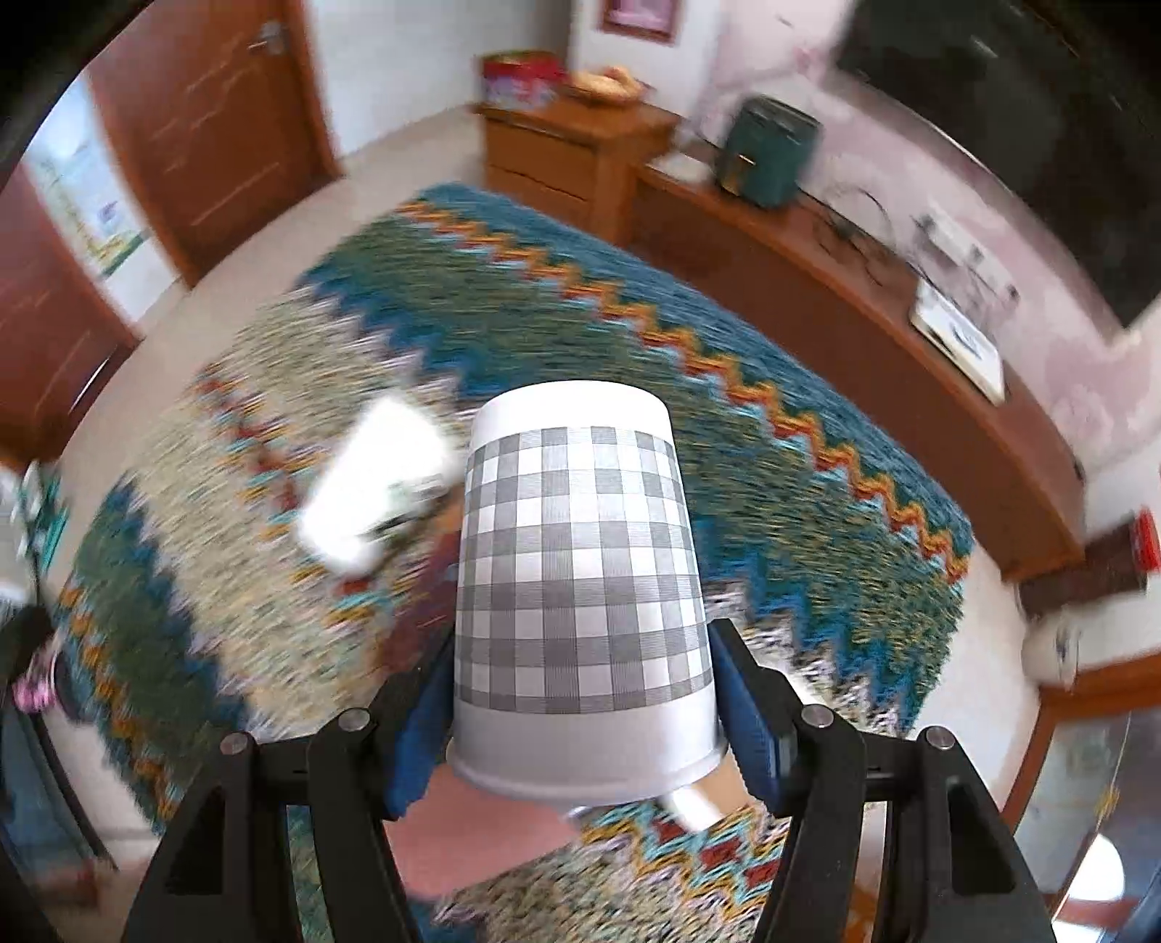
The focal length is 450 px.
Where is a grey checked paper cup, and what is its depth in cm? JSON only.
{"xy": [582, 643], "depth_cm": 7.8}
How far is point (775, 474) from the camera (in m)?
0.281
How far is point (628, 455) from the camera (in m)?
0.093
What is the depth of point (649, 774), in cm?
7.3
